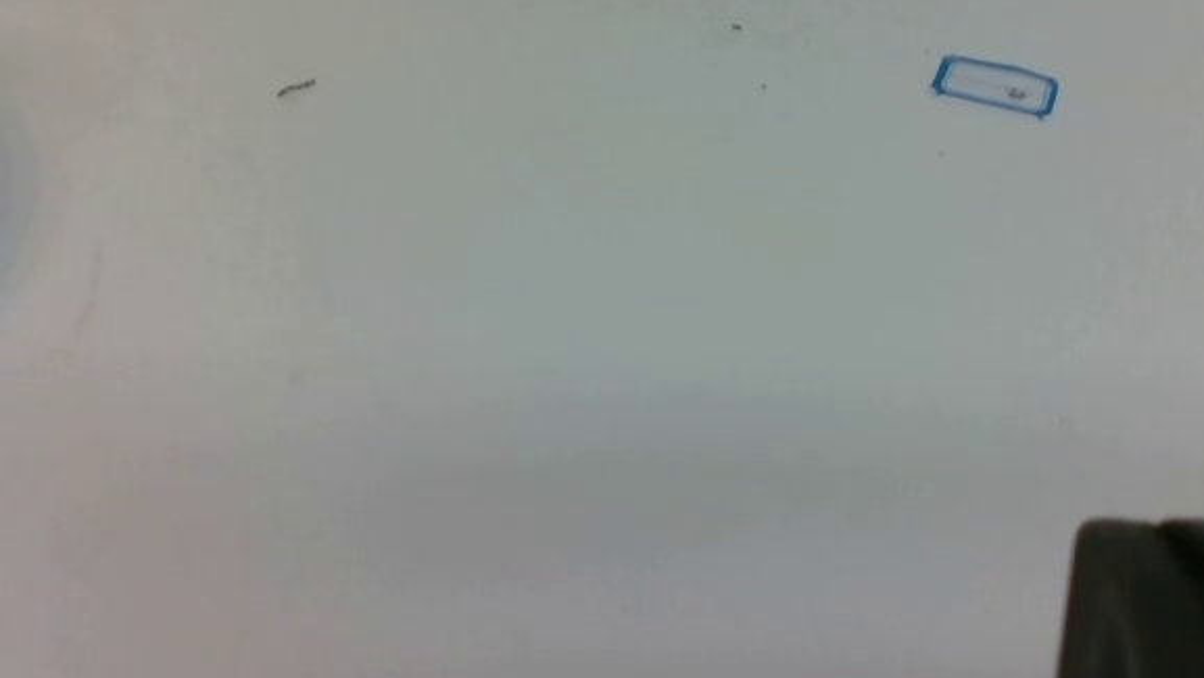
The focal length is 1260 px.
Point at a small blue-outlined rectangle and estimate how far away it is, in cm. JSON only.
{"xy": [998, 86], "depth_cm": 37.1}
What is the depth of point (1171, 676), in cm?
8.4
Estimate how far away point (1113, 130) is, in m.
0.361
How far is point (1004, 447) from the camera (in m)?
0.289
